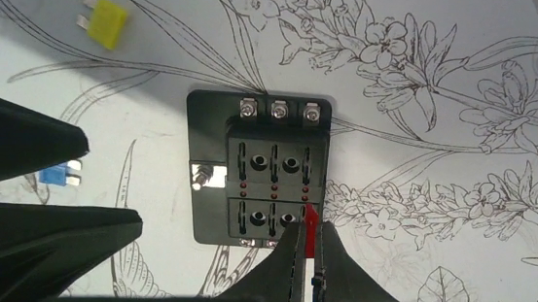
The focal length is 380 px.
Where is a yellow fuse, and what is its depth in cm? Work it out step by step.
Pixel: (109, 17)
Edges: (93, 39), (108, 0)
Span in the image = sqrt((108 - 93)^2 + (39 - 0)^2) = 42 px
True span ≈ 1.9 cm
Distance from the camera = focal length * true span / span in the image = 380 * 1.9 / 42 = 17.2 cm
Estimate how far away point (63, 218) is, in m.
0.111
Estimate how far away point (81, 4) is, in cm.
17.1
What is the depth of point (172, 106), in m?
0.189
